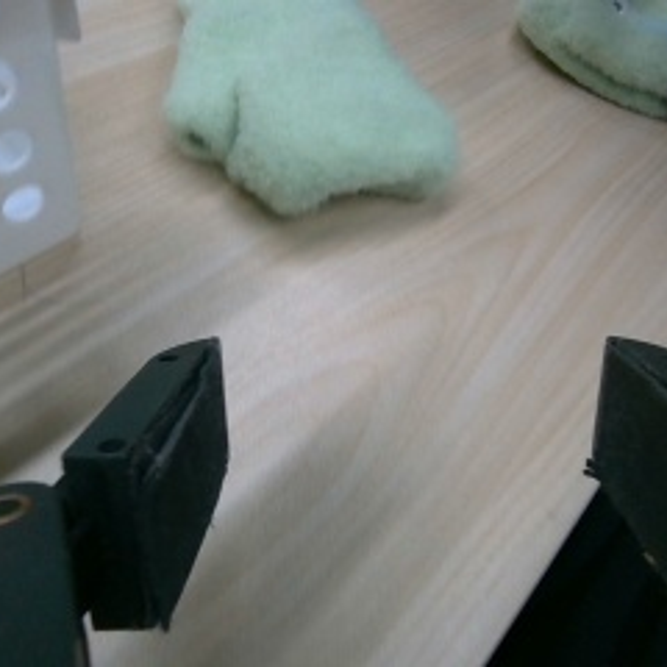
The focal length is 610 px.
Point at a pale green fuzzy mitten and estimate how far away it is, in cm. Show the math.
Location: (298, 104)
Opposite edges: (165, 108), (440, 108)
Apparent size = 440 - 165 = 275 px
Physical size ~ 8.1 cm
Distance = focal length * physical size / apparent size = 610 * 8.1 / 275 = 18.0 cm
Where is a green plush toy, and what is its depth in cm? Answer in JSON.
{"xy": [629, 48], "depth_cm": 23.8}
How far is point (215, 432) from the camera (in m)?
0.093
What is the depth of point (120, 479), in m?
0.065
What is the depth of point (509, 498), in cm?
14.7
